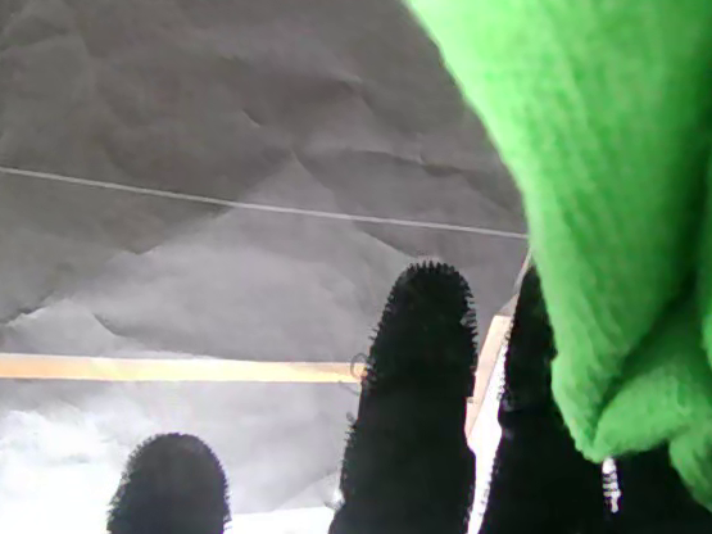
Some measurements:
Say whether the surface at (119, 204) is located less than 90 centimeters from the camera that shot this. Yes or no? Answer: yes
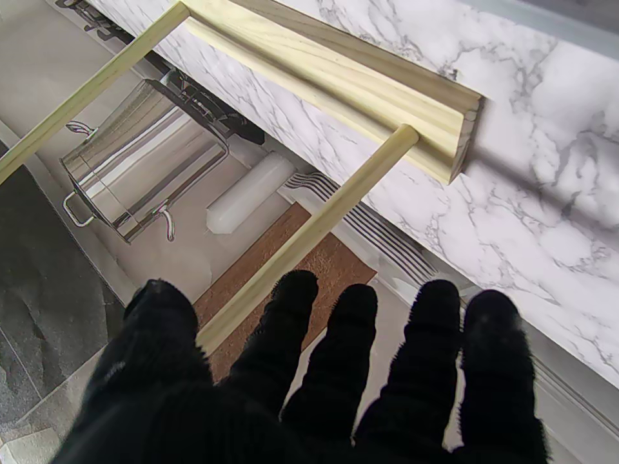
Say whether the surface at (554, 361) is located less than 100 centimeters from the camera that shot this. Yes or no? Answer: yes
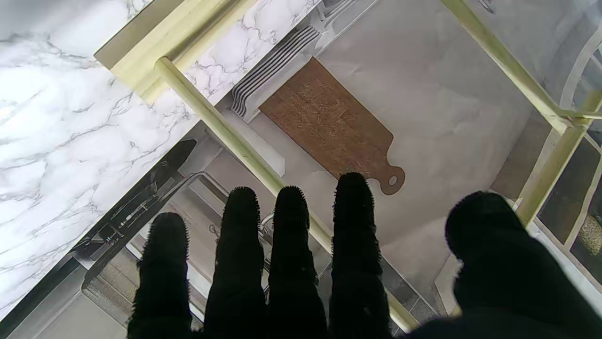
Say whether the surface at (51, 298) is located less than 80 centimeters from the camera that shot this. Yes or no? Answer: yes
